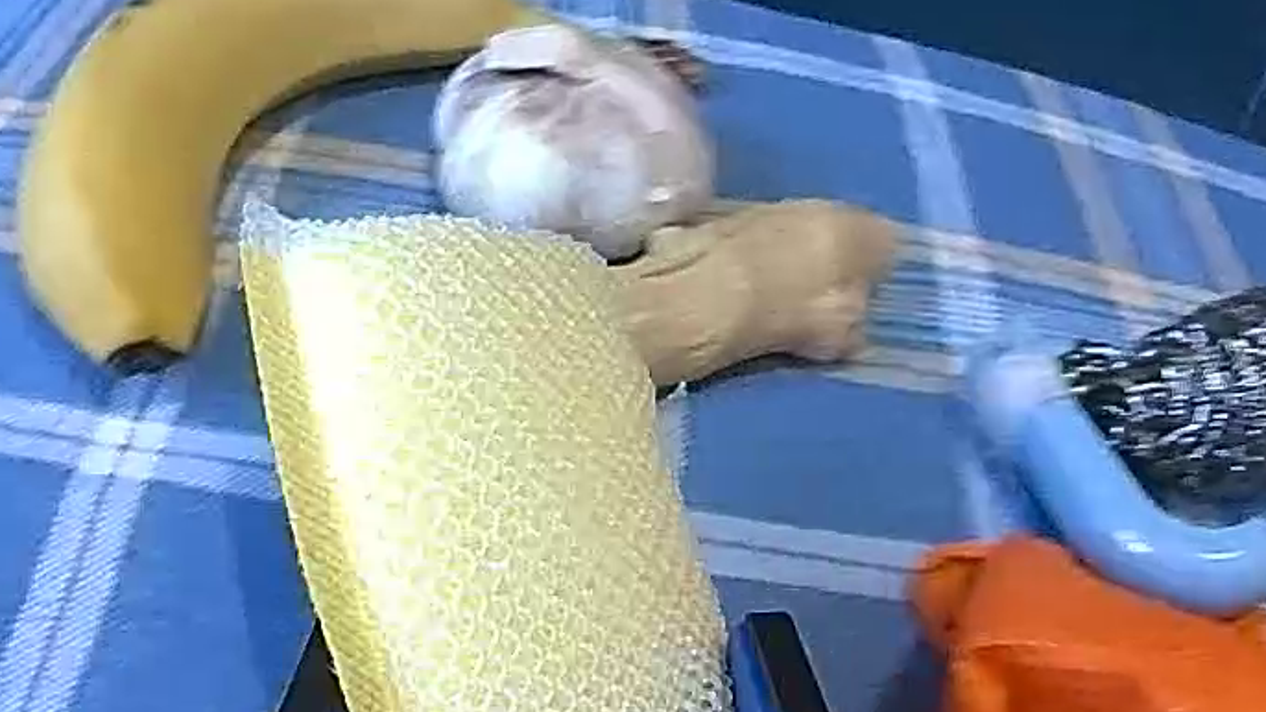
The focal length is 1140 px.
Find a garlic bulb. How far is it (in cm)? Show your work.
Position in the image: (573, 144)
Edges: (434, 103), (715, 167)
Apparent size = sqrt((715 - 434)^2 + (167 - 103)^2) = 288 px
True size: about 5.5 cm
Distance = focal length * true size / apparent size = 1140 * 5.5 / 288 = 21.8 cm
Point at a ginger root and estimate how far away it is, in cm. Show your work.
Position in the image: (766, 294)
Edges: (743, 203), (771, 359)
Apparent size = sqrt((771 - 743)^2 + (359 - 203)^2) = 158 px
True size: about 2.9 cm
Distance = focal length * true size / apparent size = 1140 * 2.9 / 158 = 20.9 cm
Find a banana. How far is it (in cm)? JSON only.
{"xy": [222, 115], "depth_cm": 21.3}
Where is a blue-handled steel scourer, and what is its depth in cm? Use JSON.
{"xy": [1237, 404], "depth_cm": 18.8}
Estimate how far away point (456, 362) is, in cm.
11.8
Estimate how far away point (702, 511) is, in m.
0.19
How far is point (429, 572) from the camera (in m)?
0.11
